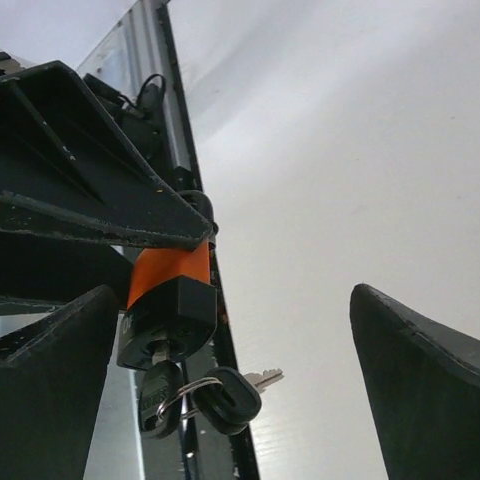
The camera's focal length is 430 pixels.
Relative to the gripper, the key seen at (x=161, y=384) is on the left.
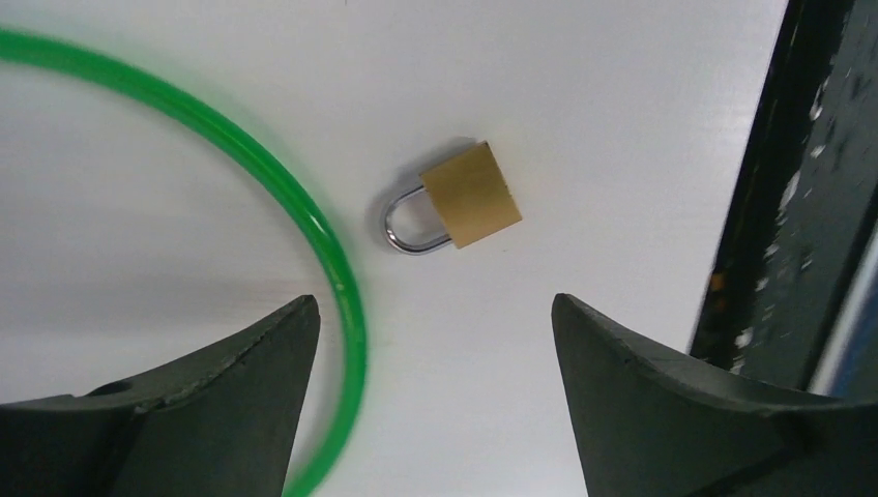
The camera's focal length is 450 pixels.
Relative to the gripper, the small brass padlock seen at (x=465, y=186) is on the right.
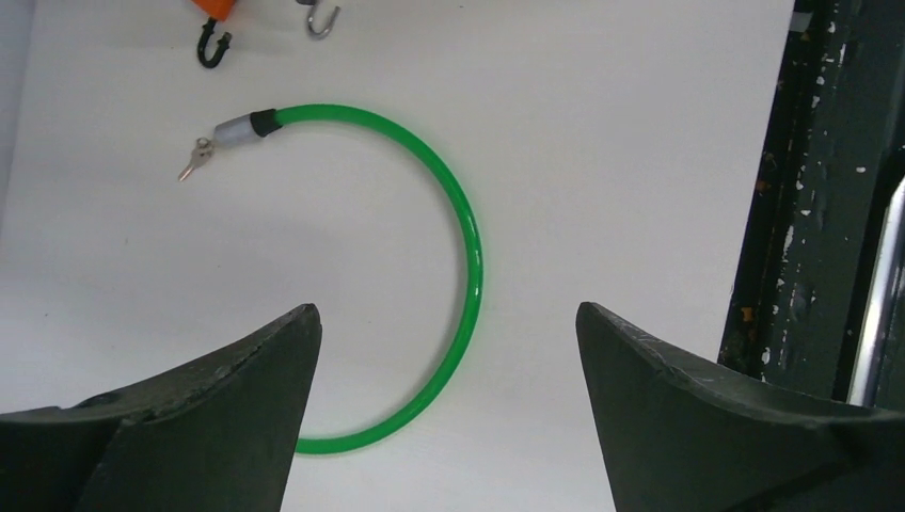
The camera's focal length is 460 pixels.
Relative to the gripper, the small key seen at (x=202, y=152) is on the left.
